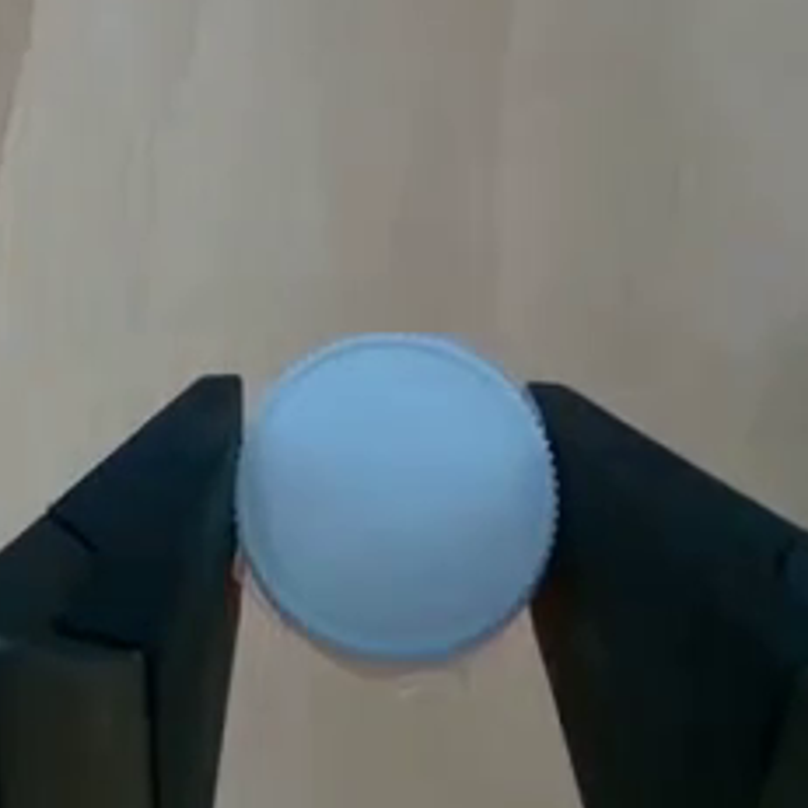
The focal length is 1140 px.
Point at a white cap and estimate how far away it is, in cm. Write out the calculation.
Position in the image: (393, 491)
Edge pixels: (395, 337), (395, 659)
Size in pixels = 659 − 337 = 322 px
Actual size ≈ 2.6 cm
Distance = focal length × actual size / size in pixels = 1140 × 2.6 / 322 = 9.2 cm
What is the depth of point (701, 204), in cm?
31.9
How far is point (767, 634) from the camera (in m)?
0.06
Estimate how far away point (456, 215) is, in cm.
31.7
